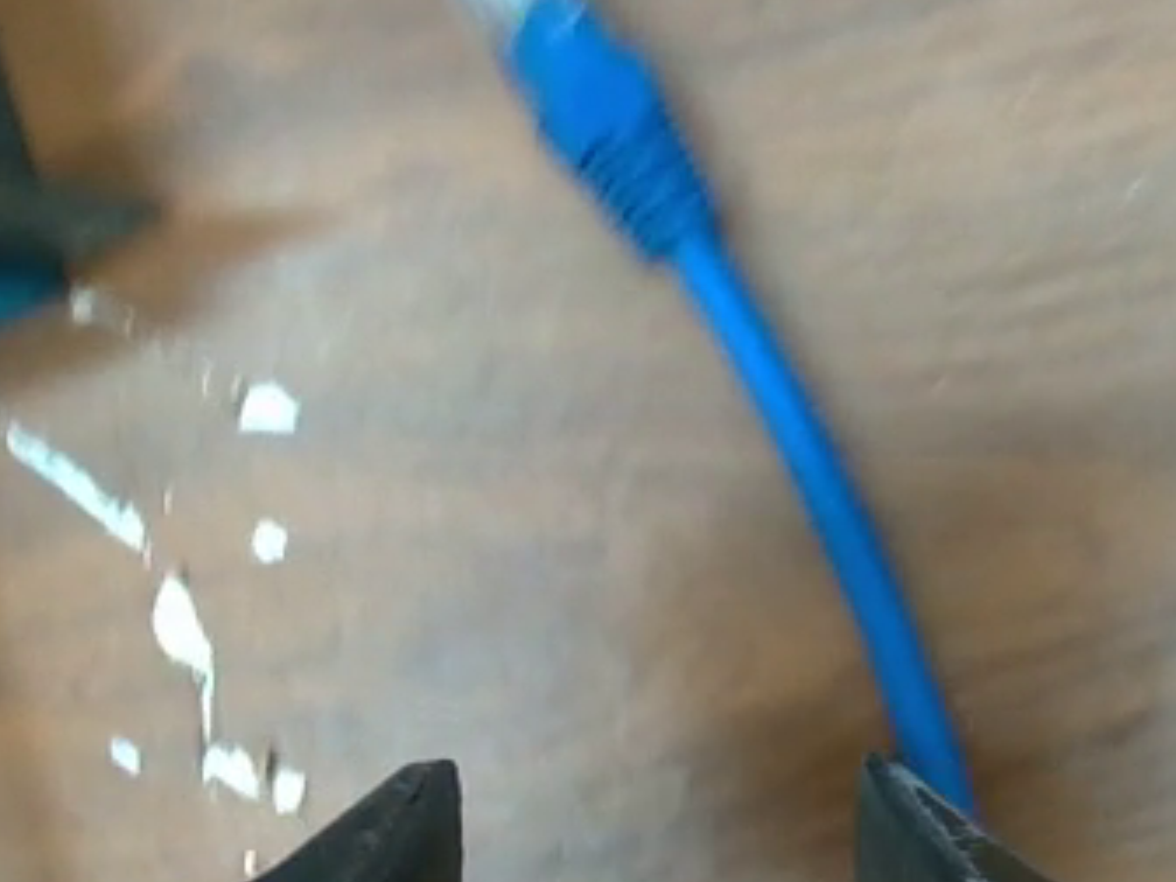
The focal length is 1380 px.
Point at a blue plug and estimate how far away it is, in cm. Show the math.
Pixel: (572, 68)
Opposite edges: (535, 123), (643, 57)
Apparent size = sqrt((643 - 535)**2 + (123 - 57)**2) = 127 px
Physical size ~ 1.5 cm
Depth = focal length * physical size / apparent size = 1380 * 1.5 / 127 = 16.3 cm
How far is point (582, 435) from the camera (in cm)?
17.7
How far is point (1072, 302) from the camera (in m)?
0.16
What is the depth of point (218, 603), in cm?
19.5
